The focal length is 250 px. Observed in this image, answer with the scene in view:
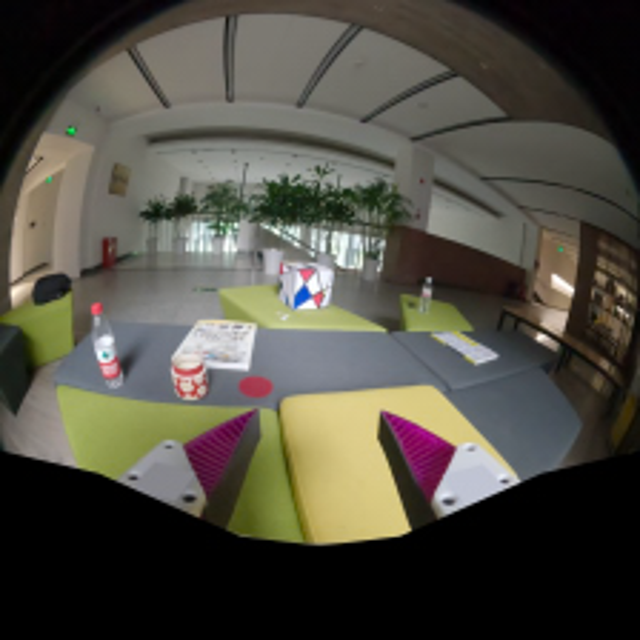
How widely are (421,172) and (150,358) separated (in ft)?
17.526

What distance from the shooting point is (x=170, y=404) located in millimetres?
490

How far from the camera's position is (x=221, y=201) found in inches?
210.97

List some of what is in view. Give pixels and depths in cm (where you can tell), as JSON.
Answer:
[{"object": "red sheet", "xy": [255, 387], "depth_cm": 63.3}, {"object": "white sheet", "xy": [464, 347], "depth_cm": 105.6}, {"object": "small water bottle", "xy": [107, 350]}, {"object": "grey table", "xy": [358, 355], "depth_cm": 89.2}]

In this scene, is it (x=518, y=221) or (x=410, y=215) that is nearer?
(x=410, y=215)

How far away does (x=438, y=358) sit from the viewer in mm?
935

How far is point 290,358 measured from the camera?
0.808 meters

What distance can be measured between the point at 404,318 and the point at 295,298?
2.203ft

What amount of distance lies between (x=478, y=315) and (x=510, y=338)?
8.798ft

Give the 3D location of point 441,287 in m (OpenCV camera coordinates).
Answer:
(2.967, -0.788, 5.605)

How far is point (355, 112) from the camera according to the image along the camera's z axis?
124.50 inches

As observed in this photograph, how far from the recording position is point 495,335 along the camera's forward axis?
1.354 meters

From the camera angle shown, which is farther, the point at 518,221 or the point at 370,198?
the point at 518,221

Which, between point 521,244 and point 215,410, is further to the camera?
point 521,244

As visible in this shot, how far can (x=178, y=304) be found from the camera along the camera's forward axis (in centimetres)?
224.7

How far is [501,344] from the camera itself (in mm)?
1197

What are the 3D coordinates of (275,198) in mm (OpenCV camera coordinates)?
(-694, -1872, 3524)

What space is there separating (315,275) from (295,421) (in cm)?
84.6
